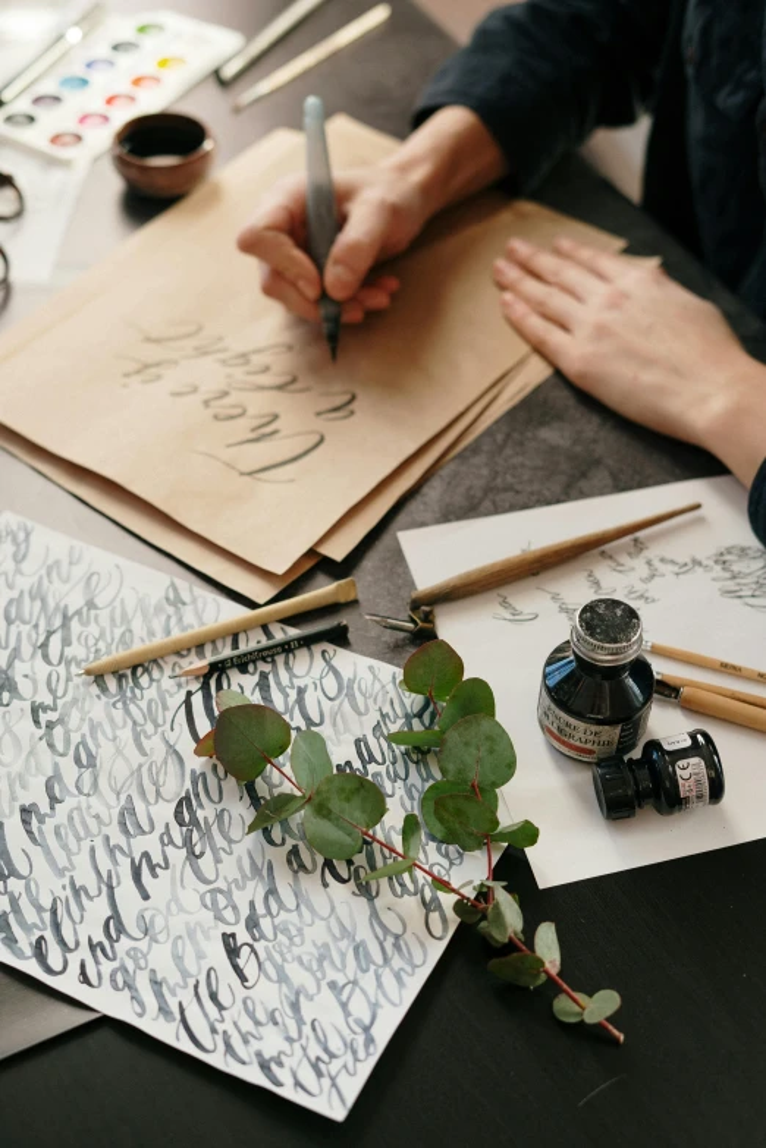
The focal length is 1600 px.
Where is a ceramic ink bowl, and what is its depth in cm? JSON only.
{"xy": [163, 154], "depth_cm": 97.8}
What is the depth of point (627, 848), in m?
0.68
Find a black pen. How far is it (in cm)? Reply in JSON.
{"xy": [322, 213], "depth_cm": 89.1}
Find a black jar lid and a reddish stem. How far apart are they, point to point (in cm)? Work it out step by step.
Black jar lid: pixel (608, 632), depth ≈ 65.3 cm
Reddish stem: pixel (467, 898), depth ≈ 64.4 cm
Gap across the image ≈ 12.1 cm
Depth gap = 65.3 - 64.4 = 0.9 cm
Distance = √(gap across the image² + depth gap²) = √(12.1² + 0.9²) = 12.1 cm
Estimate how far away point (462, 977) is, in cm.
64.3
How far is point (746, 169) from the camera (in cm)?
95.1
